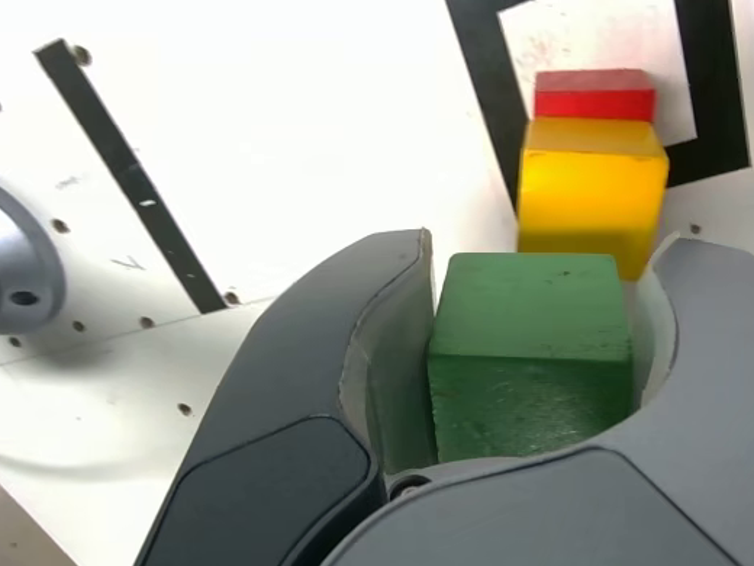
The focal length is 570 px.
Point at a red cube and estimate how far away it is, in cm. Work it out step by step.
Position in the image: (615, 95)
Edges: (535, 90), (655, 96)
Apparent span = sqrt((655 - 535)^2 + (96 - 90)^2) = 120 px
True span: about 3.9 cm
Distance from the camera = focal length * true span / apparent span = 570 * 3.9 / 120 = 18.5 cm
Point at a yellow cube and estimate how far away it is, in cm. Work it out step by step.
Position in the image: (592, 174)
Edges: (520, 177), (660, 205)
Apparent span = sqrt((660 - 520)^2 + (205 - 177)^2) = 143 px
True span: about 4.0 cm
Distance from the camera = focal length * true span / apparent span = 570 * 4.0 / 143 = 15.9 cm
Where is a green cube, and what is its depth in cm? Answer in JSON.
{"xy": [528, 359], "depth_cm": 10.4}
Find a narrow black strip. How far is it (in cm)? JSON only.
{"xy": [54, 55], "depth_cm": 26.0}
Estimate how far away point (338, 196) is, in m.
0.268
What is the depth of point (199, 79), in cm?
25.3
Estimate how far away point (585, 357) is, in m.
0.102
